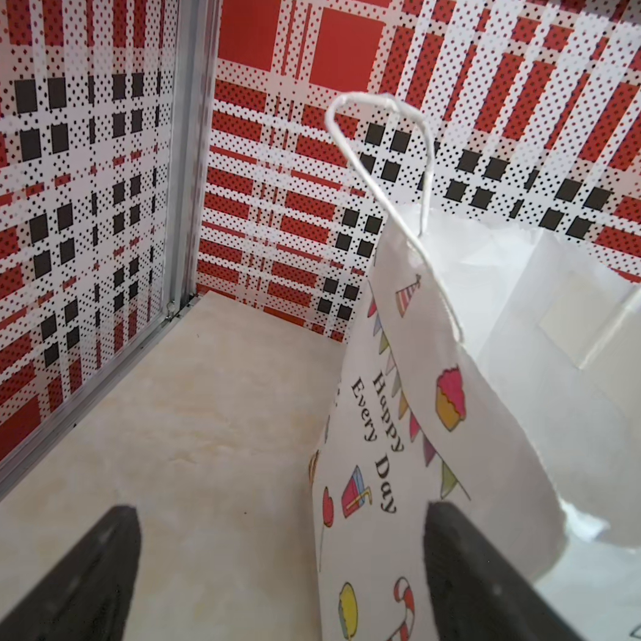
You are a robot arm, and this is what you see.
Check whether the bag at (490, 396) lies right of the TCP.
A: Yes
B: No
A
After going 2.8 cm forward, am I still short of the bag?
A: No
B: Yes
B
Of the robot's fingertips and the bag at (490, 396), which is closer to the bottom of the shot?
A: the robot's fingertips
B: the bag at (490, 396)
A
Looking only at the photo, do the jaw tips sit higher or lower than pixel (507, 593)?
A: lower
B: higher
B
